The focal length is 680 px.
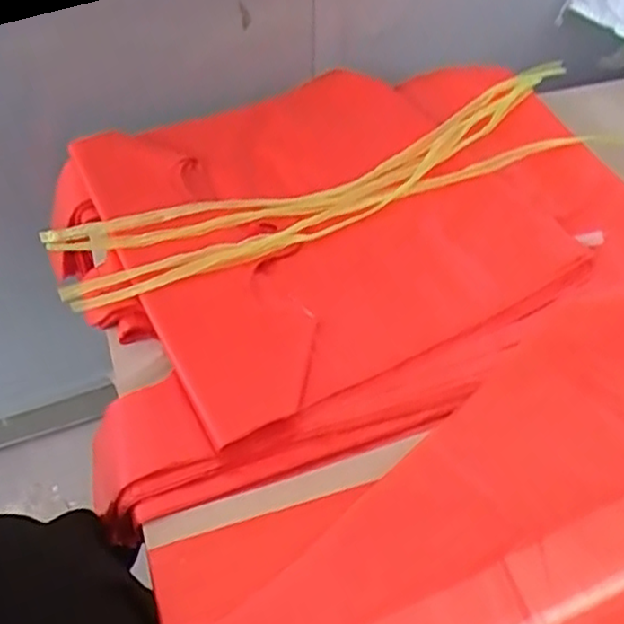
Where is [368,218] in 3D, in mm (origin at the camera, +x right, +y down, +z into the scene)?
(49, -81, 592)

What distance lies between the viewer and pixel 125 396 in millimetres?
467

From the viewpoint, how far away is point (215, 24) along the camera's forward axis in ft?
2.062

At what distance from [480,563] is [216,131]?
0.443m

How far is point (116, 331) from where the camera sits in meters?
0.521

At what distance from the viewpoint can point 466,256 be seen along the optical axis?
553 millimetres

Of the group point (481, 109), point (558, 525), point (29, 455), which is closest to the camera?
point (558, 525)

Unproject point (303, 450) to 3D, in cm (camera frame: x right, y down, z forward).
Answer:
(-0.6, 9.2, 45.2)

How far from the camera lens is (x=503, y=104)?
66.7 cm

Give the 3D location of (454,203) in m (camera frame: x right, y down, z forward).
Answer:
(0.125, -0.095, 0.593)

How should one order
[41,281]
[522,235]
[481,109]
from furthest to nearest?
[41,281] > [481,109] > [522,235]

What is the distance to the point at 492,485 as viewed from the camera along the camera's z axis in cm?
43.2

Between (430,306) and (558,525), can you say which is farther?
(430,306)

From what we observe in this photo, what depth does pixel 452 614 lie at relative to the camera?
1.246ft

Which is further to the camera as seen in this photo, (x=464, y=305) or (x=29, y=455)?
(x=29, y=455)

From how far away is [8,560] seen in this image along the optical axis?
0.380 m

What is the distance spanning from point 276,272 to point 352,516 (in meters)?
0.211

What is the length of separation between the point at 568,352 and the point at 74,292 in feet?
1.217

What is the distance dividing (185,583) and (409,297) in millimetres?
265

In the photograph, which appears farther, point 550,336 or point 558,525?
point 550,336

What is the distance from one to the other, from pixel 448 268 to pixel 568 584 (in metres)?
0.252

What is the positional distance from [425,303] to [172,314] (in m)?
0.195

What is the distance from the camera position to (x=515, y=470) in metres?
0.439
